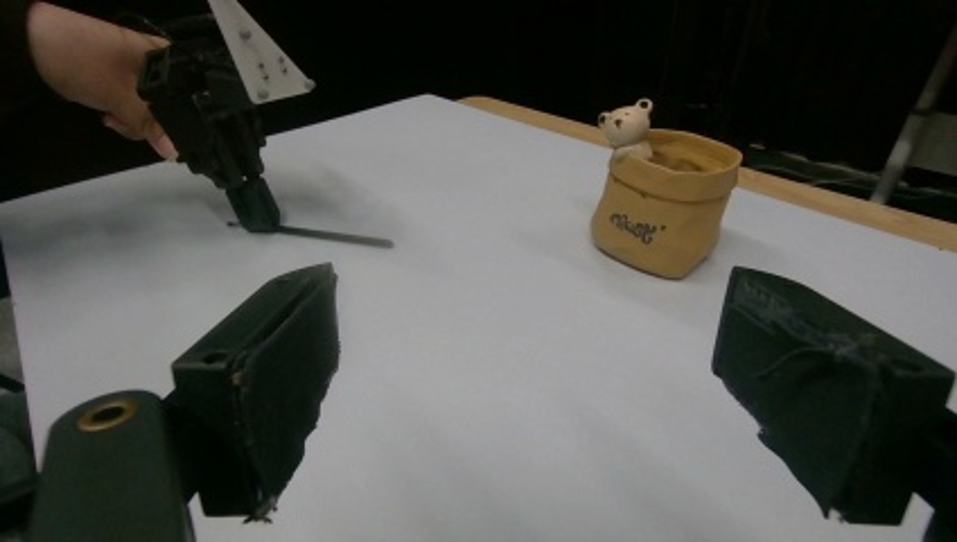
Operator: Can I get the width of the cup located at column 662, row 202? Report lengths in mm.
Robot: 76
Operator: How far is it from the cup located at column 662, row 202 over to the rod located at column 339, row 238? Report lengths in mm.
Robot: 235
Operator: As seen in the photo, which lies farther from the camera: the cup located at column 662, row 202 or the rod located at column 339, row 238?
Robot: rod
